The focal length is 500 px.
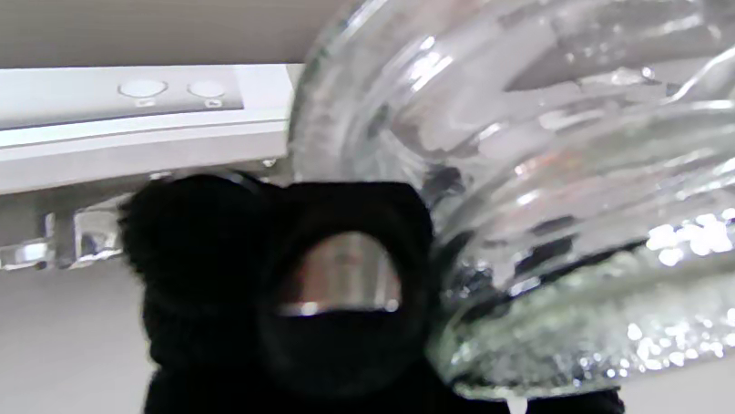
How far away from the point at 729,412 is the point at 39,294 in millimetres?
535

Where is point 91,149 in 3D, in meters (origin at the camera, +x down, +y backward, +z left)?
(-0.039, -0.345, 0.177)

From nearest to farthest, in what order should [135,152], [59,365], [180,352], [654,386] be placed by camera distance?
[180,352] < [59,365] < [135,152] < [654,386]

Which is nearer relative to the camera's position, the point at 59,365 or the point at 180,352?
the point at 180,352

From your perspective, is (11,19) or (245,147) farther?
(245,147)

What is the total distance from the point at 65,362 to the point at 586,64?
31.5 centimetres

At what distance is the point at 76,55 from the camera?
1.172 feet

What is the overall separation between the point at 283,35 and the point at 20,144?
18.5 centimetres

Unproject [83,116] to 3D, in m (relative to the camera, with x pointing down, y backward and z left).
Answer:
(-0.062, -0.358, 0.190)

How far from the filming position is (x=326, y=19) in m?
0.381

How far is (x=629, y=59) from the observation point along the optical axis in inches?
3.24

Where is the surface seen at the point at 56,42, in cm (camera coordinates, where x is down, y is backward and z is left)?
(-10.8, -34.1, 20.0)

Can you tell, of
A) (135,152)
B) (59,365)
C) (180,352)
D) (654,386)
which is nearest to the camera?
(180,352)

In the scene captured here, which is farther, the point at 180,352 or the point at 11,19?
the point at 11,19

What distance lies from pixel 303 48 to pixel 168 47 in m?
0.100

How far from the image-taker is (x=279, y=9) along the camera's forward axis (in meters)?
0.356

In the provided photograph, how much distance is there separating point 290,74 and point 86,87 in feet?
0.489

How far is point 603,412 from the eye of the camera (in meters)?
0.127

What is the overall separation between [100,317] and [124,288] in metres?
0.019

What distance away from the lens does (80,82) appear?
0.367m

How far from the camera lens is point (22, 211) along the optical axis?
320 mm

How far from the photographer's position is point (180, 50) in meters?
0.379

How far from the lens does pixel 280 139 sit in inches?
15.63
